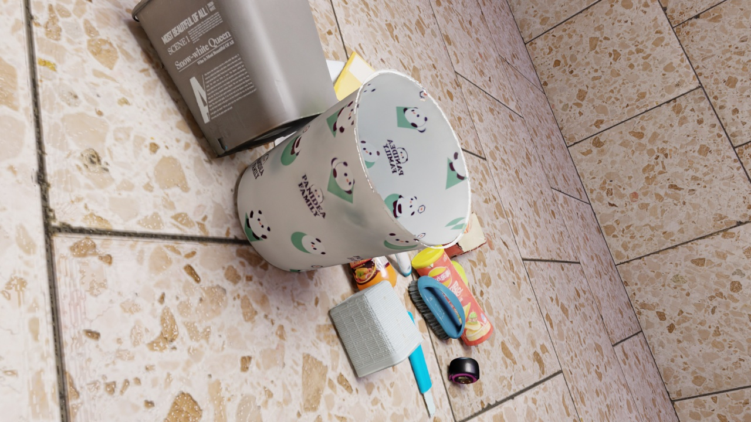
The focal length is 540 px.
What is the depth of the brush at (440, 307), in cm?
102.3
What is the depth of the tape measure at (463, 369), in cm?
101.3
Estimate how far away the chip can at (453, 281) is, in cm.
108.3
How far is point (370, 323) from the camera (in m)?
0.775
